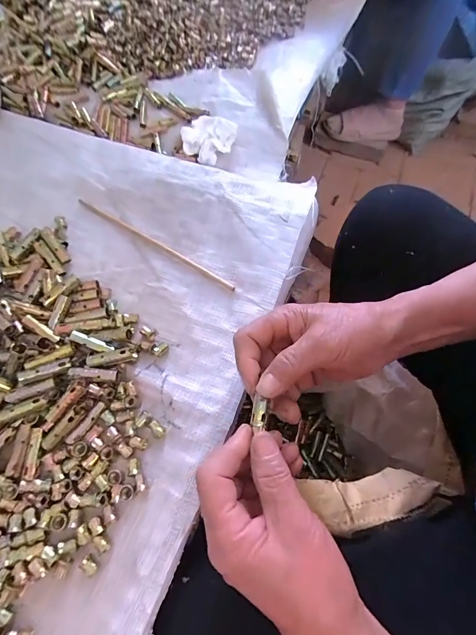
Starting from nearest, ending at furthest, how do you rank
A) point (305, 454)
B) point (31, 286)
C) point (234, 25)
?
point (31, 286), point (305, 454), point (234, 25)

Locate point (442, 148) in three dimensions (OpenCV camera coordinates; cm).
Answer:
(70.5, -58.1, 113.8)

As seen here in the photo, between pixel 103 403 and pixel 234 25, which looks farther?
pixel 234 25

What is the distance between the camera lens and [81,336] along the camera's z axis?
1.008 ft

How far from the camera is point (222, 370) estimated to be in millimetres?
309

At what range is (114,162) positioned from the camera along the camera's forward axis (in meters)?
0.409

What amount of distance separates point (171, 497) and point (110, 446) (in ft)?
0.217

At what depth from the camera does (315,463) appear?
0.489 meters

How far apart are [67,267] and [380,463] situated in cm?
52.0

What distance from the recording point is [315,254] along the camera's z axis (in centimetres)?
87.4

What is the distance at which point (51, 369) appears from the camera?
290 mm

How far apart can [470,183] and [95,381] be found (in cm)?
141.7

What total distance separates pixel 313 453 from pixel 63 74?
66.8cm

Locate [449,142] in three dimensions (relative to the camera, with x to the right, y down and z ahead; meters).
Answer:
(0.728, -0.600, 1.134)

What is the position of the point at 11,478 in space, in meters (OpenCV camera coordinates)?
(-0.182, 0.130, 0.268)

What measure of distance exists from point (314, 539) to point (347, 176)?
111.5 cm

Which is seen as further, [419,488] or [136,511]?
[419,488]

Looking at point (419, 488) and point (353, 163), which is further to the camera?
point (353, 163)

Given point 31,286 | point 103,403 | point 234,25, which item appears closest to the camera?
point 103,403

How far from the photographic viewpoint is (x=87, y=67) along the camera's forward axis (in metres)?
0.499

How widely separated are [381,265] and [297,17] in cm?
45.4

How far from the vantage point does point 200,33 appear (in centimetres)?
52.6

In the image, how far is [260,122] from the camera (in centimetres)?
44.0
